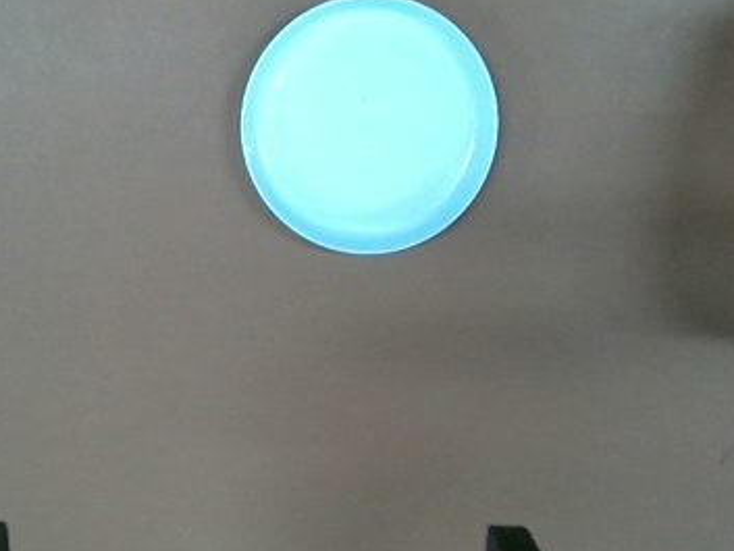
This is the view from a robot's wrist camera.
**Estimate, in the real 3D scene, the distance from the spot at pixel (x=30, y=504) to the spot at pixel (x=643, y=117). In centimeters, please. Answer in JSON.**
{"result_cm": 57.1}

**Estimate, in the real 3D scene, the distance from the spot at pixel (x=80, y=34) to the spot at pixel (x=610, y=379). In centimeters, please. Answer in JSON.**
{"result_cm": 48.5}

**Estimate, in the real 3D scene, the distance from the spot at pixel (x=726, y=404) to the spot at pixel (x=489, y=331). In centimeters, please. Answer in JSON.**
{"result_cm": 20.2}

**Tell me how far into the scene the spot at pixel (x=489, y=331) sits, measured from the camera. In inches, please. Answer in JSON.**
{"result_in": 25.2}

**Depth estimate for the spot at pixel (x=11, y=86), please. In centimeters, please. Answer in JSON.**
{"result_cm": 57.4}

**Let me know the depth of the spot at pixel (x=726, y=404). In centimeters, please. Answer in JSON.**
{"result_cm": 66.9}

